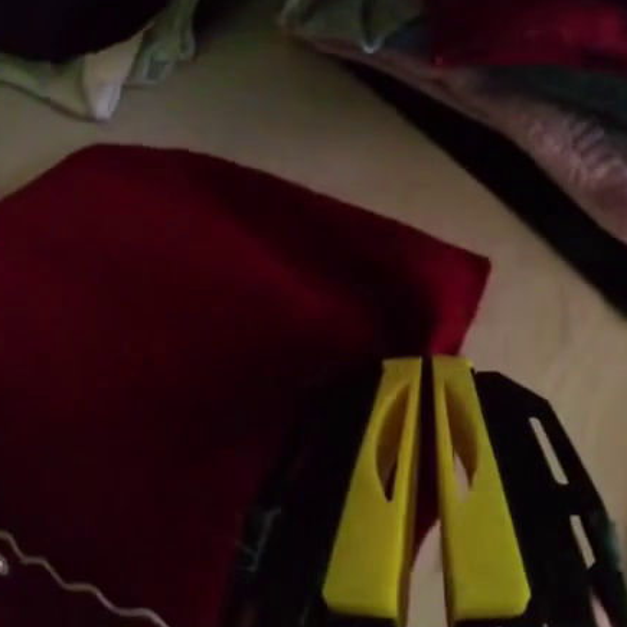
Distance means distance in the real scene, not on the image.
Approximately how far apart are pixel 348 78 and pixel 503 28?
0.677 ft

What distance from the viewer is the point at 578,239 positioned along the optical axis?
0.25 metres

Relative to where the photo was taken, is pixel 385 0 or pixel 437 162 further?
pixel 437 162

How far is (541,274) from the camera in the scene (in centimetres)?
26.0

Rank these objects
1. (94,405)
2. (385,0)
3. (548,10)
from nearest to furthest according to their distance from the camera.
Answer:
(548,10) → (385,0) → (94,405)

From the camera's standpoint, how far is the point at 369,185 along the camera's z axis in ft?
0.94

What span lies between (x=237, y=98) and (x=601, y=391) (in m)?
0.37

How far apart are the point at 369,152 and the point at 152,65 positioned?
0.22 meters

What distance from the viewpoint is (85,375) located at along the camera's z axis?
260mm

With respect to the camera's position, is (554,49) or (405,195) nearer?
(554,49)

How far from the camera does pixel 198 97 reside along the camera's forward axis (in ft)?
1.06

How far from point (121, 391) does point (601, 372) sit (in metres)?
0.33

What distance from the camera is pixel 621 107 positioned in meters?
0.19

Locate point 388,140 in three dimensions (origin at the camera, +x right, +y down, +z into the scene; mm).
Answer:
(52, -134, 297)

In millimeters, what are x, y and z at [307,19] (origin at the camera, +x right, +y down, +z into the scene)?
(-14, -176, 215)

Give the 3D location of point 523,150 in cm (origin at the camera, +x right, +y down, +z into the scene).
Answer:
(14.7, -12.6, 26.1)

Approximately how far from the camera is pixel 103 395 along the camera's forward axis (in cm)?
25.5

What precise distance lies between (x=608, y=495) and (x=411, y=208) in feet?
0.83

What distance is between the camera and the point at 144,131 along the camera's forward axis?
12.61 inches

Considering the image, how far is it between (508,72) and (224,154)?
0.692ft

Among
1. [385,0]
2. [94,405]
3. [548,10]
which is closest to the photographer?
[548,10]

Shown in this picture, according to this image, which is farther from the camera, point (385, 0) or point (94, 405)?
point (94, 405)

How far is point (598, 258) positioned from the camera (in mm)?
245
